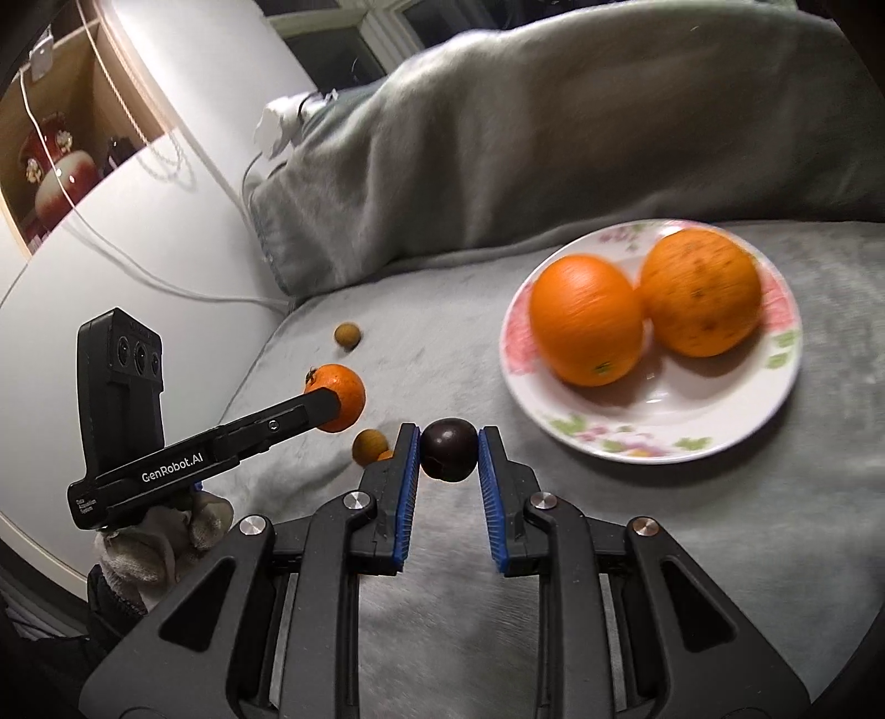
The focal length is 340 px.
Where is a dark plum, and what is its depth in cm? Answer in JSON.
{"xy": [449, 445], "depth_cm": 11.8}
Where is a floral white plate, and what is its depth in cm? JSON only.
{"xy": [677, 408], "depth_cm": 14.1}
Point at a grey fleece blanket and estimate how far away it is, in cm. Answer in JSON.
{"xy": [388, 168], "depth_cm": 28.9}
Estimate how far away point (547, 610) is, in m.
0.049
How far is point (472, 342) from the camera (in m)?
0.259
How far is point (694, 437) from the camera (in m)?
0.111
